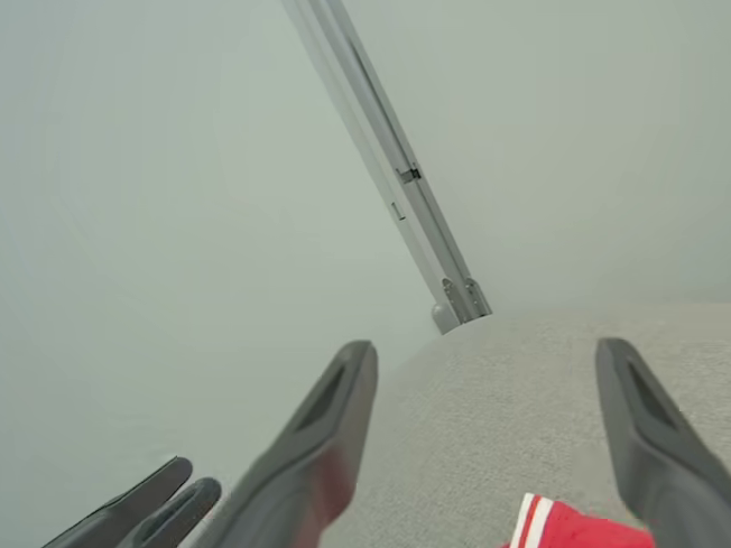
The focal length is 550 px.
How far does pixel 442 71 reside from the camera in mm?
976

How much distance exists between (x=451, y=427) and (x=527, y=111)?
1.983 ft

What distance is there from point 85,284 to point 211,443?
279mm

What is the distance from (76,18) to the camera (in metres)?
0.78

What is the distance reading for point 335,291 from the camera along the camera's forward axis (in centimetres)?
99.2

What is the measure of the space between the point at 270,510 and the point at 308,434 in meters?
0.01

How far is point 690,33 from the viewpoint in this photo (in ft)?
2.08

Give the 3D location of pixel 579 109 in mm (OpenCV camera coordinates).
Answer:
(318, -248, 804)

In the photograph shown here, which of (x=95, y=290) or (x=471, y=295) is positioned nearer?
(x=95, y=290)

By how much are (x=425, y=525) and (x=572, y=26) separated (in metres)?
0.69

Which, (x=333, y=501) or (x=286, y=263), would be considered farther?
(x=286, y=263)

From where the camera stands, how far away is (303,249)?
3.158 ft

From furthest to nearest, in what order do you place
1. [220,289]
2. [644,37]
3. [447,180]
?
[447,180] → [220,289] → [644,37]

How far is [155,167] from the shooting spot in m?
0.84

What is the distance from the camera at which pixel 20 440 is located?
72.5cm

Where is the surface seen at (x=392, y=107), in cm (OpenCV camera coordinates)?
(5.8, -33.2, 113.3)

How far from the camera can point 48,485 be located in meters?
0.73

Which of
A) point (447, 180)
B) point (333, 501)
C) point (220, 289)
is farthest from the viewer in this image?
point (447, 180)

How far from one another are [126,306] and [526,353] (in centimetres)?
56.4

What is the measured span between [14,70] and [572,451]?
77.0 cm

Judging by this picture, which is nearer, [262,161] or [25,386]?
[25,386]

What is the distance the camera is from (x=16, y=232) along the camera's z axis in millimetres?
740

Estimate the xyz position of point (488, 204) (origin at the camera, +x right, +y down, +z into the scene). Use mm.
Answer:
(237, -134, 1056)
